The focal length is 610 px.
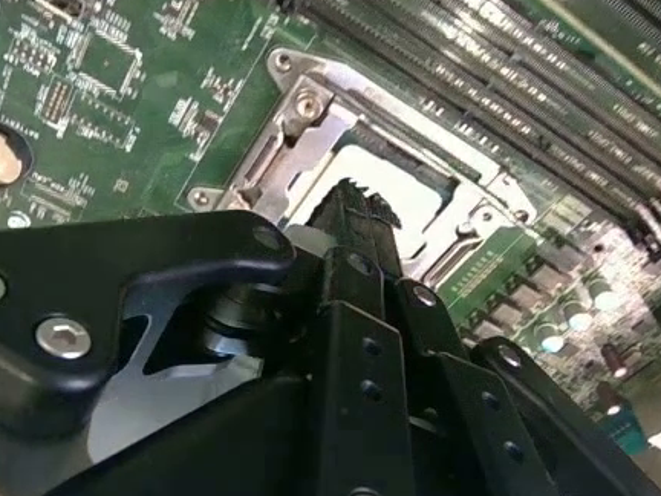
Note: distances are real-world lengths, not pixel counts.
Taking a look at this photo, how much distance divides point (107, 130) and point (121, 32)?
0.03 m

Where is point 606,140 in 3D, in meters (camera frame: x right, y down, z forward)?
(0.085, -0.033, 0.190)

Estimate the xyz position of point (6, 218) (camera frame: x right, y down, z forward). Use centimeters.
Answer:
(-11.8, -1.1, 21.7)

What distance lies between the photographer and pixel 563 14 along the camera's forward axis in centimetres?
17.0

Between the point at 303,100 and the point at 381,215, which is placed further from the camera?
the point at 303,100

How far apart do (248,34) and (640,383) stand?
0.20m

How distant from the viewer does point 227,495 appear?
65mm

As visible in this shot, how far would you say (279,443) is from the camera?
7.5cm

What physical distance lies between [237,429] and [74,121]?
154 mm

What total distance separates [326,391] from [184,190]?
0.471ft

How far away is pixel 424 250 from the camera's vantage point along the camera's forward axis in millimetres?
210

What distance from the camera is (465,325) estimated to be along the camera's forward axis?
0.23 m

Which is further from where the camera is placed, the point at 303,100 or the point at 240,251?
the point at 303,100

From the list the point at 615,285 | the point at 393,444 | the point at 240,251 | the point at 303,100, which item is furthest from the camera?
the point at 615,285

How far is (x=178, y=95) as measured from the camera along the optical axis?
0.19 metres

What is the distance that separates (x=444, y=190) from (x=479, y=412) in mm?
119

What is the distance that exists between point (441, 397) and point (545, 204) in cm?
12.9

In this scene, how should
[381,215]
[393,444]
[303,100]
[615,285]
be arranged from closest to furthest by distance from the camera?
[393,444]
[381,215]
[303,100]
[615,285]

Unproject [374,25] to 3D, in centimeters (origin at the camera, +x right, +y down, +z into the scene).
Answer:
(1.2, -6.3, 17.2)

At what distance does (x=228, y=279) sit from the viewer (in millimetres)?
101

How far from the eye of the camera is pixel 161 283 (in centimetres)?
8.9

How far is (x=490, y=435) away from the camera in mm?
84
